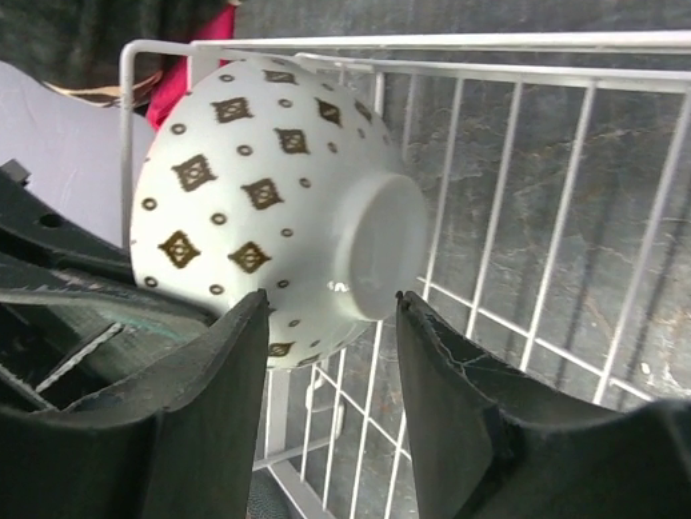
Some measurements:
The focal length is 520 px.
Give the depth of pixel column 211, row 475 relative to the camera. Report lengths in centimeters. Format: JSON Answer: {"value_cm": 7.7}
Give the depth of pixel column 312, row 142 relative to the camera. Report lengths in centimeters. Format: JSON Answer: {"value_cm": 15.1}
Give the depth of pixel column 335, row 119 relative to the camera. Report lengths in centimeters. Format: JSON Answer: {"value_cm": 15.7}
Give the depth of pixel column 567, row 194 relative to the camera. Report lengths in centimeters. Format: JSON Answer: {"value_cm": 20.4}
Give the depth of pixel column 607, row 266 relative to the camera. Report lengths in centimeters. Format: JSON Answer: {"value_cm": 19.8}
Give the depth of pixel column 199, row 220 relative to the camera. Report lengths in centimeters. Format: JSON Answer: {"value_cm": 14.6}
